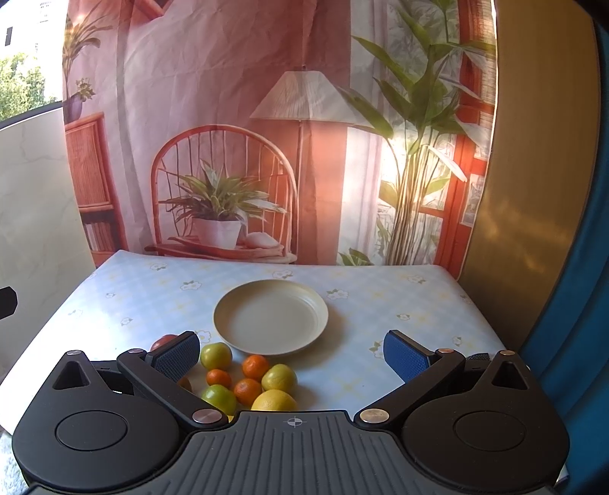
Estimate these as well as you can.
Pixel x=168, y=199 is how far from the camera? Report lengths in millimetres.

734

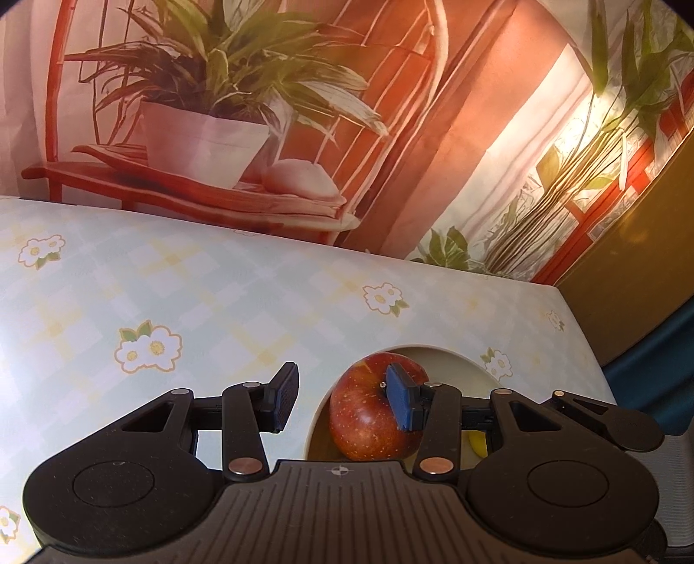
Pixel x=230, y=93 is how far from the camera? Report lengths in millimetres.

255

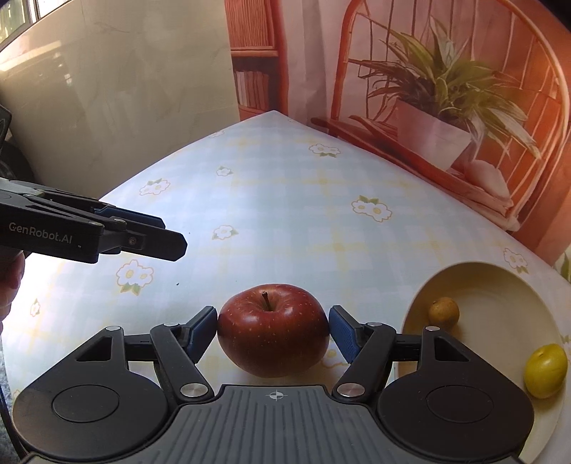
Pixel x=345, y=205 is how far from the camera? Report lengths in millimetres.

287

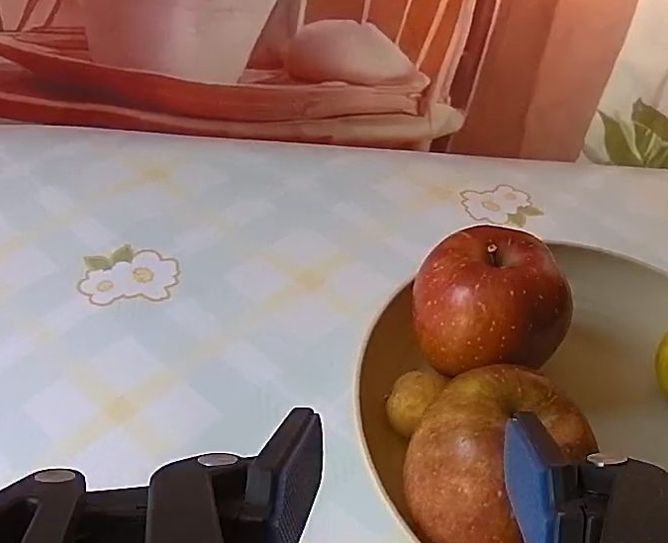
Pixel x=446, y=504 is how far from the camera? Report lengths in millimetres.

210

